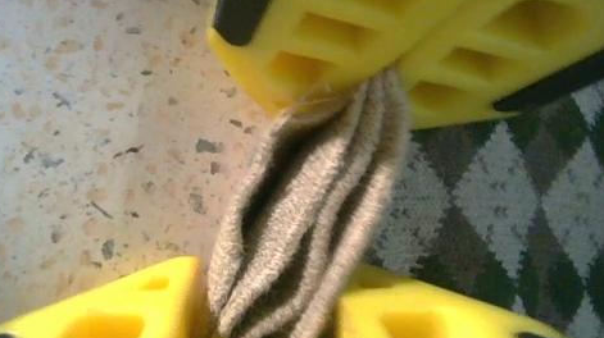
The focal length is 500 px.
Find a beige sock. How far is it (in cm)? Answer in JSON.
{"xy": [298, 225], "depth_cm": 8.0}
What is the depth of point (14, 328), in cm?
6.6
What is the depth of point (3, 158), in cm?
8.8
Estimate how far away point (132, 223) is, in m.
0.094
